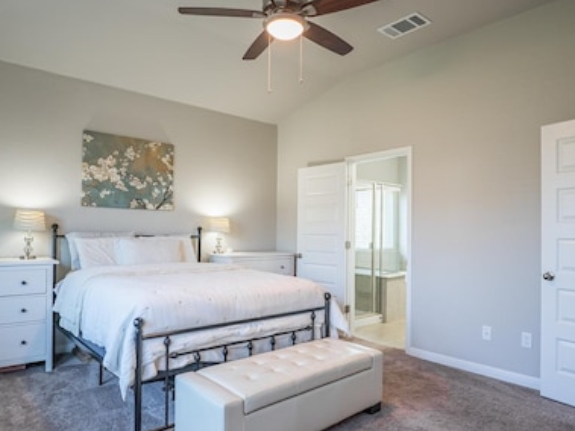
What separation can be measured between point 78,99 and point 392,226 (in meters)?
4.69

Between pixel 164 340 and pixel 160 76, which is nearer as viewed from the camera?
pixel 164 340

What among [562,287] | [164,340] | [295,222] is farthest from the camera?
[295,222]

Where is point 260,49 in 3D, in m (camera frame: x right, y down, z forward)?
(-0.22, -1.30, 3.21)

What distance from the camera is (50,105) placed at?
427 cm

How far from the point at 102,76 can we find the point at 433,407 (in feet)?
14.9

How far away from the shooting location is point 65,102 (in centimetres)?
436

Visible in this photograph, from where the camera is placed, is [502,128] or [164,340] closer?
[164,340]

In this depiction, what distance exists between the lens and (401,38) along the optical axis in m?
4.18

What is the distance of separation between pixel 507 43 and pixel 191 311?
141 inches

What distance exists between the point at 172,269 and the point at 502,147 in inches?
129

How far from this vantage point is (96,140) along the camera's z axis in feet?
14.8

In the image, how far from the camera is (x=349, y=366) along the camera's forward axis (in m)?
2.66

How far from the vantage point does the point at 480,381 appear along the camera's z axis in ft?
11.7

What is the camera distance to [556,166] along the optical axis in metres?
3.22

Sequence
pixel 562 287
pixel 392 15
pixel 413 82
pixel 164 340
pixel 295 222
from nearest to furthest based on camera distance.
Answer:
1. pixel 164 340
2. pixel 562 287
3. pixel 392 15
4. pixel 413 82
5. pixel 295 222

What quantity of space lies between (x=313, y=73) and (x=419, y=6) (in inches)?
66.1

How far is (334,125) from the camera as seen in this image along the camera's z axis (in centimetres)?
535

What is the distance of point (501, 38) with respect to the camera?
3.75 meters

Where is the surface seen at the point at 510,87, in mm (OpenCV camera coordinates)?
(2015, -1156, 3685)

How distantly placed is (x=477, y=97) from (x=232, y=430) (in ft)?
11.7

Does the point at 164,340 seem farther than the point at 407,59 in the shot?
No

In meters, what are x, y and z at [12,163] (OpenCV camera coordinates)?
(-2.74, -0.52, 4.06)
